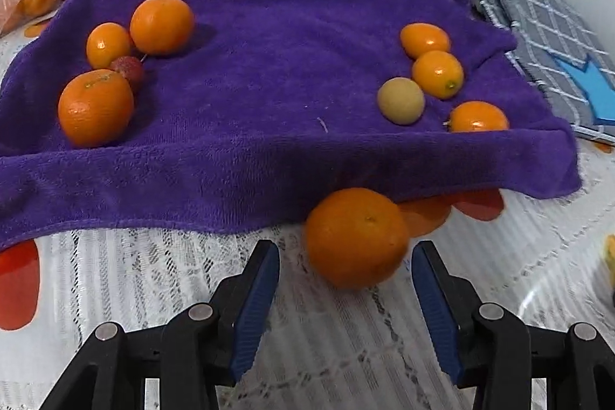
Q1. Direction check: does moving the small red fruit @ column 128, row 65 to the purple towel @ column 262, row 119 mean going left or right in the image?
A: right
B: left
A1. A: right

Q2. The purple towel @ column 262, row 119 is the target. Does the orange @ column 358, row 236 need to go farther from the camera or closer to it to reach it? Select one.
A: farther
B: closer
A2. A: farther

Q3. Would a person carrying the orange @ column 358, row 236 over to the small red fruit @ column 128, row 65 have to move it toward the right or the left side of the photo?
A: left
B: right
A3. A: left

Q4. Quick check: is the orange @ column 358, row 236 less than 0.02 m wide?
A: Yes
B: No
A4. B: No

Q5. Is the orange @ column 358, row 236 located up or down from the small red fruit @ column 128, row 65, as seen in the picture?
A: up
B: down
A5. B: down

